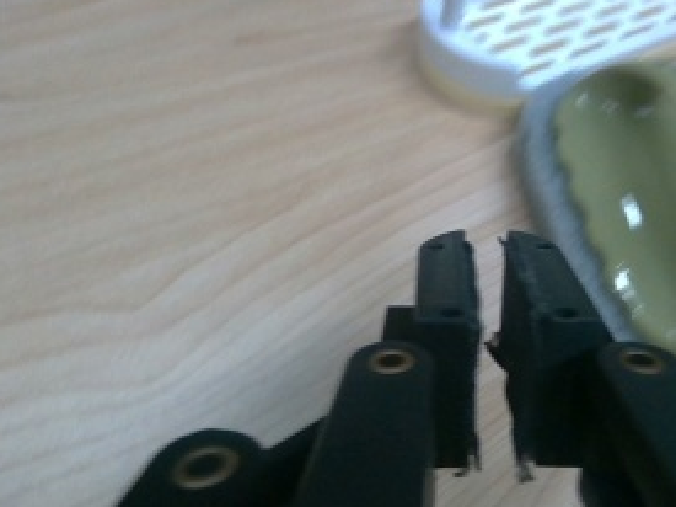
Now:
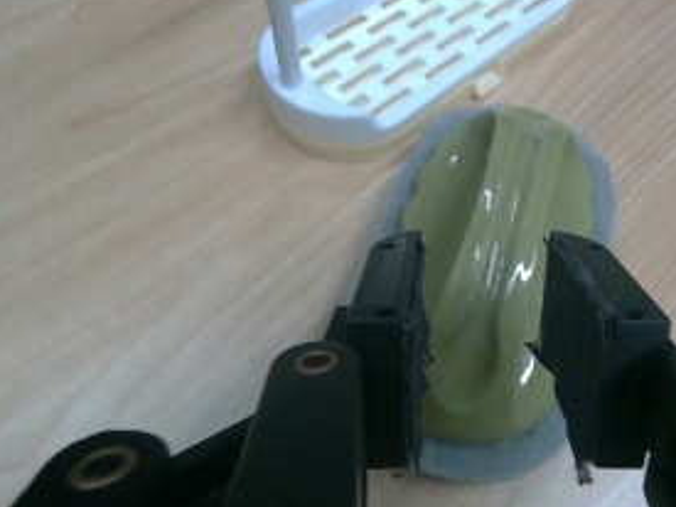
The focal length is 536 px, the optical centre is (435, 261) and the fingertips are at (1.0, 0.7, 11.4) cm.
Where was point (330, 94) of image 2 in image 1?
[479, 51]
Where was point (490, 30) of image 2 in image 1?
[633, 30]
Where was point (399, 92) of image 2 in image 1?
[540, 63]
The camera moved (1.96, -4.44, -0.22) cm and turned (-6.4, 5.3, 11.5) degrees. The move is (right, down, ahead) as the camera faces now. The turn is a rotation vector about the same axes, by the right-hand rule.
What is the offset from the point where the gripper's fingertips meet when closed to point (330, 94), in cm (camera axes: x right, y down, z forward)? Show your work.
In image 1: (479, 51)
Lens distortion: small
With the camera's turn undone = (479, 51) rotated by (6.4, -5.3, -11.5) degrees = (379, -21)
Shift in y = -21 − 94 = -115 px
Pixels from centre = -21 − 261 = -282 px
Depth = (focal length × move down − pixels from centre × move ahead) ÷ shift = (536 × (-4.44) − (-282) × (-0.22)) ÷ (-115) = (-2379.84 − 62.04) ÷ (-115) = -2441.88 ÷ (-115) = 21.2 cm
Right of the camera = (x − centre x) × depth ÷ focal length = (330 − 435) × 21.2 ÷ 536 = -4.2 cm
Down from the camera = (y − centre y) × depth ÷ focal length = (94 − 261) × 21.2 ÷ 536 = -6.6 cm
Offset = (right, down, depth) − fingertips = (-4.2, -6.6, 21.2) − (1.0, 0.7, 11.4) = (-5.2, -7.3, 9.8) cm
Between the fingers? no
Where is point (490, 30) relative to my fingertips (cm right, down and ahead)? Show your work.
In image 1: (633, 30)
Lens distortion: small
With the camera's turn undone = (633, 30) rotated by (6.4, -5.3, -11.5) degrees = (532, -69)
Shift in y = -69 − 30 = -99 px
Pixels from centre = -69 − 261 = -330 px
Depth = (focal length × move down − pixels from centre × move ahead) ÷ shift = (536 × (-4.44) − (-330) × (-0.22)) ÷ (-99) = (-2379.84 − 72.6) ÷ (-99) = -2452.44 ÷ (-99) = 24.8 cm
Right of the camera = (x − centre x) × depth ÷ focal length = (490 − 435) × 24.8 ÷ 536 = 2.5 cm
Down from the camera = (y − centre y) × depth ÷ focal length = (30 − 261) × 24.8 ÷ 536 = -10.7 cm
Offset = (right, down, depth) − fingertips = (2.5, -10.7, 24.8) − (1.0, 0.7, 11.4) = (1.5, -11.4, 13.4) cm
Between the fingers? no
